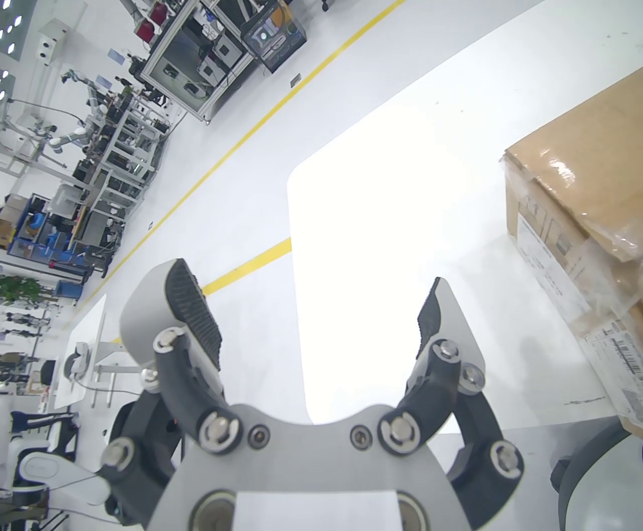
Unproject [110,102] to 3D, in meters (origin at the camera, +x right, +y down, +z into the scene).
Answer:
(-3.736, -3.056, 4.106)

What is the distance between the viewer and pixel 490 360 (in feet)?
0.91

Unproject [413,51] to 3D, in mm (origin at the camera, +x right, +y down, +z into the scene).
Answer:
(594, -1291, 1344)

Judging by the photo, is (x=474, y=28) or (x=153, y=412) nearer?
(x=153, y=412)

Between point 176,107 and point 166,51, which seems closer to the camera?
point 166,51

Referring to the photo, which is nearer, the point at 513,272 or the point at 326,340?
the point at 513,272

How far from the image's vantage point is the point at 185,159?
3.29 meters

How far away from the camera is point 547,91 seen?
1.028ft

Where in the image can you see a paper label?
(613,345)

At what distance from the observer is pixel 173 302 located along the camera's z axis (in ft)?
0.29

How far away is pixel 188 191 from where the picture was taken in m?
2.82

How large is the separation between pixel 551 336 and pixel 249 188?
2.04m

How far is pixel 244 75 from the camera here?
2.90 metres

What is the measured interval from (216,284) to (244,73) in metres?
2.79

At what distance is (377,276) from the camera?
0.40 m

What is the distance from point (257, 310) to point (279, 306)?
18.4 cm

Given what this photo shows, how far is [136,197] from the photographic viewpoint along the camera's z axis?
4355 mm

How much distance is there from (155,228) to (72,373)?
7.919 feet
